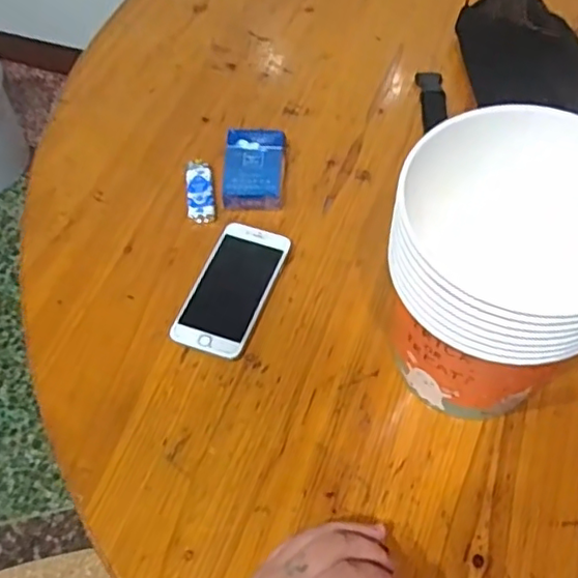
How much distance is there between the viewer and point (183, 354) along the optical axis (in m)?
0.538

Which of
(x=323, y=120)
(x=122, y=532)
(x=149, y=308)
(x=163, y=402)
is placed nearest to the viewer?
(x=122, y=532)

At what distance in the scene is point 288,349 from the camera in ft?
1.770

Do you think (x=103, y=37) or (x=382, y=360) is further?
(x=103, y=37)

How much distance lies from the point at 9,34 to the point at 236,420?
1572 mm

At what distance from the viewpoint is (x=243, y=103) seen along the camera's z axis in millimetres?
708

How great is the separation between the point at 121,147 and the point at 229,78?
14.7 centimetres

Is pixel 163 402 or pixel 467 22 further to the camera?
pixel 467 22

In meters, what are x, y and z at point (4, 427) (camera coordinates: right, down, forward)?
(-0.581, 0.286, 1.315)

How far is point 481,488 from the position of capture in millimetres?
467

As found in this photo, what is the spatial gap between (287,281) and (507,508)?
0.268 meters

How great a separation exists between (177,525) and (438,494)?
198mm

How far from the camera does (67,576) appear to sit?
45.08 inches

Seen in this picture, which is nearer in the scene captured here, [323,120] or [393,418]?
[393,418]

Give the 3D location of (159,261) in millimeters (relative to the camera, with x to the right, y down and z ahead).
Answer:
(-119, -24, 594)

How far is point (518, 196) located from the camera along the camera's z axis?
1.282 ft

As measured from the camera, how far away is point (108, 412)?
0.513 m

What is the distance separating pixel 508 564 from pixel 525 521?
0.117 ft

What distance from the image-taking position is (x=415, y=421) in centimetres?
50.0

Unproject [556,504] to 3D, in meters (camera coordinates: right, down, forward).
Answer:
(0.205, 0.166, 0.458)

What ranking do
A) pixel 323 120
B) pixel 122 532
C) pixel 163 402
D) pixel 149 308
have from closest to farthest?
1. pixel 122 532
2. pixel 163 402
3. pixel 149 308
4. pixel 323 120

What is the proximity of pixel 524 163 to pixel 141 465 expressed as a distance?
0.352 meters

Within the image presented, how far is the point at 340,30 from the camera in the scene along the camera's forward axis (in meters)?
0.773
